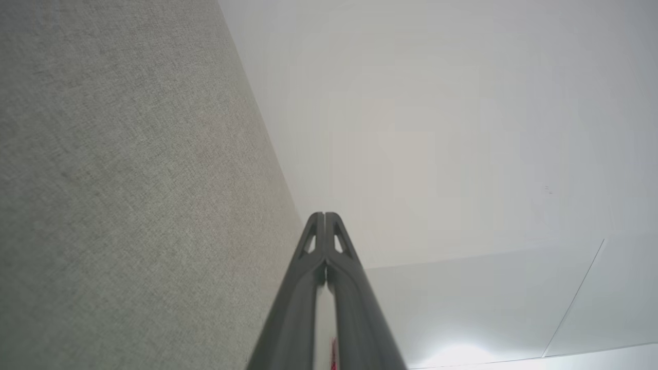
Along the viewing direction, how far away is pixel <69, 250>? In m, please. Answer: The camera is separated from pixel <69, 250> by 0.120 metres.
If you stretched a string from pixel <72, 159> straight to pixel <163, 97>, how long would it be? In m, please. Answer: Measured point to point, pixel <72, 159> and pixel <163, 97> are 0.084 metres apart.
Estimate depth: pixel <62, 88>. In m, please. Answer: In camera coordinates, pixel <62, 88> has a depth of 0.126 metres.
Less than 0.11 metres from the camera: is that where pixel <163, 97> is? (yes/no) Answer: No.
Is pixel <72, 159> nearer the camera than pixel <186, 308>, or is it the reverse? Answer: Weighing pixel <72, 159> against pixel <186, 308> for camera distance, the nearer is pixel <72, 159>.
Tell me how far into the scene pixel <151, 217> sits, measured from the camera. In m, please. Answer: The z-distance from the camera to pixel <151, 217> is 0.165 metres.
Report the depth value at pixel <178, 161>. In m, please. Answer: The distance between the camera and pixel <178, 161> comes out to 0.194 metres.
